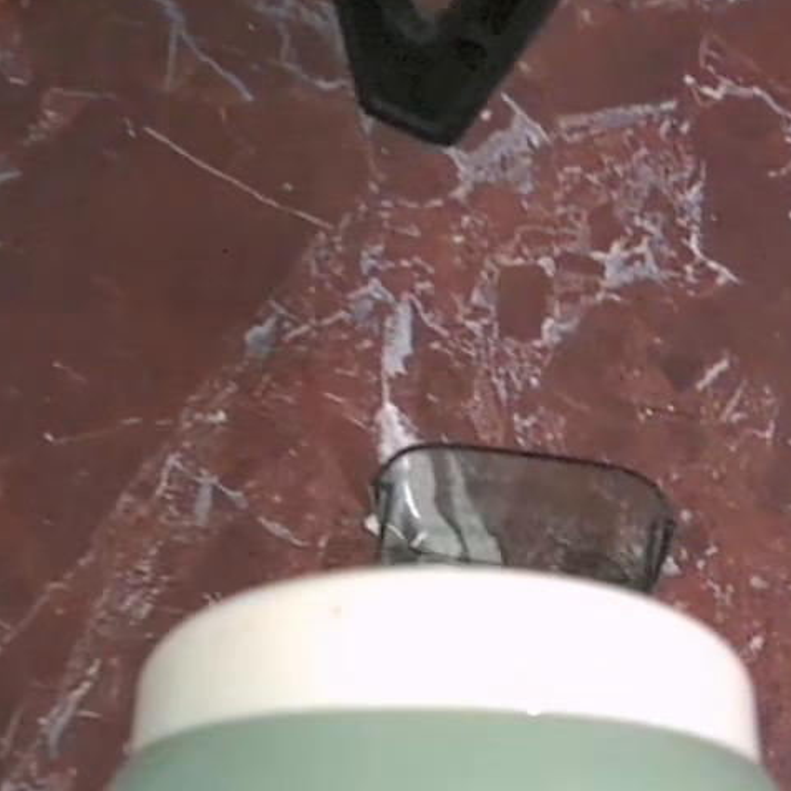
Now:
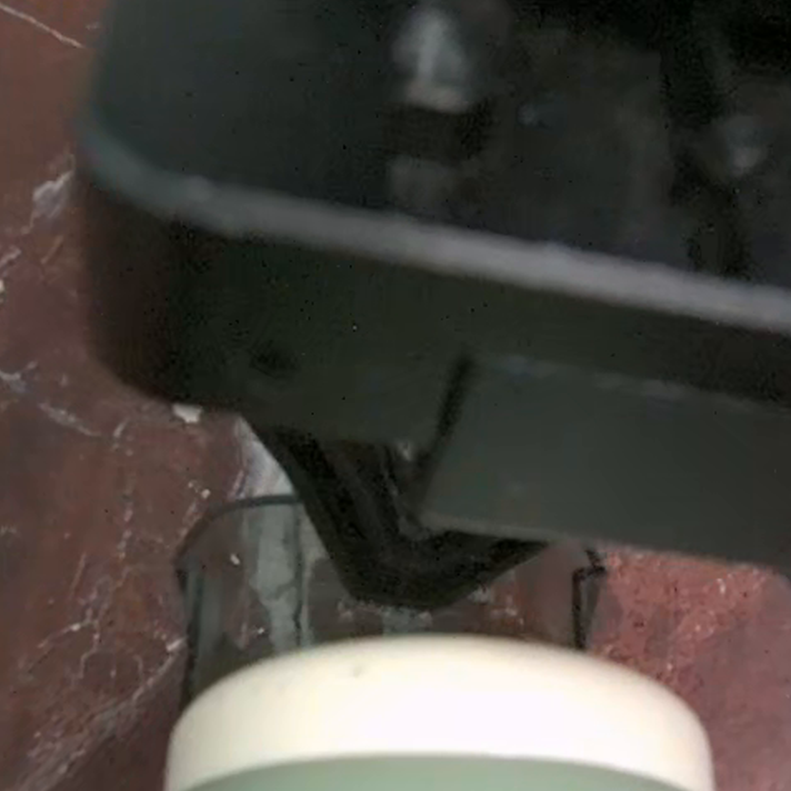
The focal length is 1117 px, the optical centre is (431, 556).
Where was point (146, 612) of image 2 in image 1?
hidden
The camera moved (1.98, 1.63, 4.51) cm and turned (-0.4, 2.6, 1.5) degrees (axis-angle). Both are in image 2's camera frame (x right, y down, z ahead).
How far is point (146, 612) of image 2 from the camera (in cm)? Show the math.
In image 1: hidden, so can't triangulate
Depth by eye ≈ 17.7 cm
